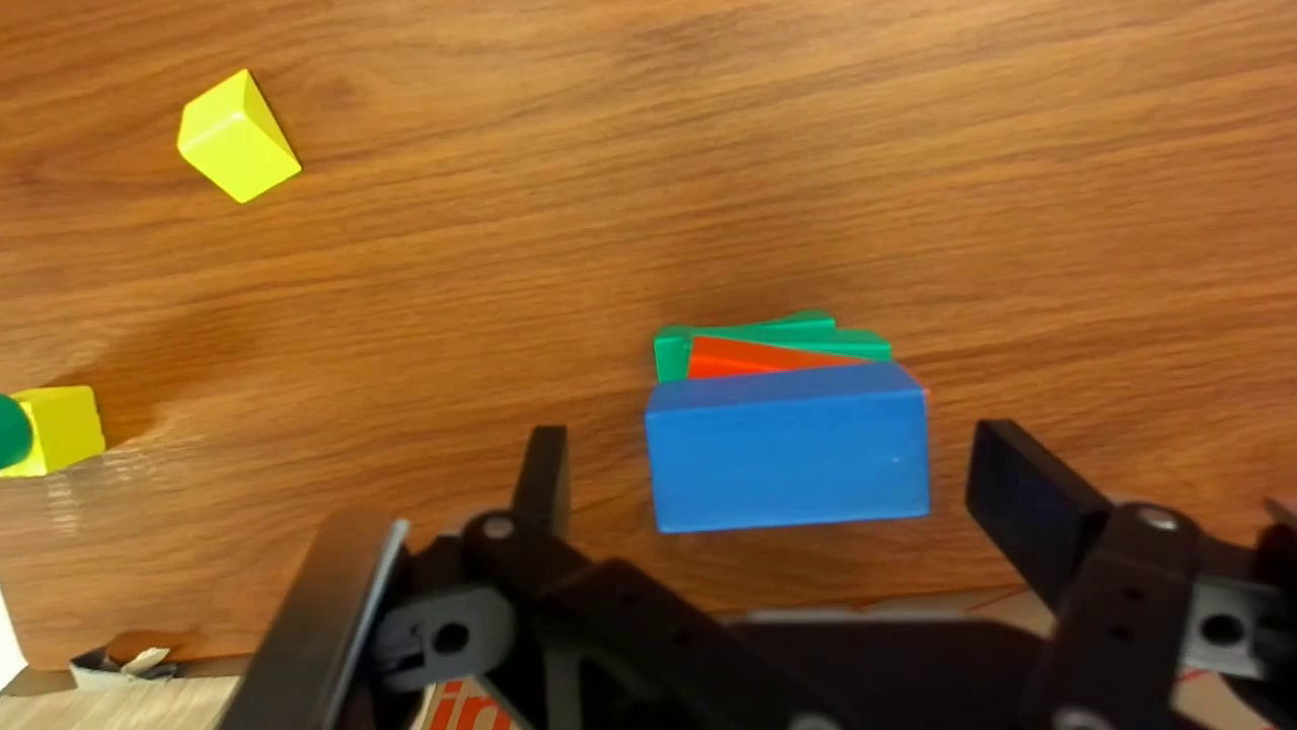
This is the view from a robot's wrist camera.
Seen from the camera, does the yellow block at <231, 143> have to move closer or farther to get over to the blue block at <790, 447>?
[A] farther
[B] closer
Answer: [B]
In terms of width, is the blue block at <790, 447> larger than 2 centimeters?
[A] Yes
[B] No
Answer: [A]
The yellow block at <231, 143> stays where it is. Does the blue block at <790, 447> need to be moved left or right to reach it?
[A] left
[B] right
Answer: [A]
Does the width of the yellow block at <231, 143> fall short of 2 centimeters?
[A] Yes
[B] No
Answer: [B]
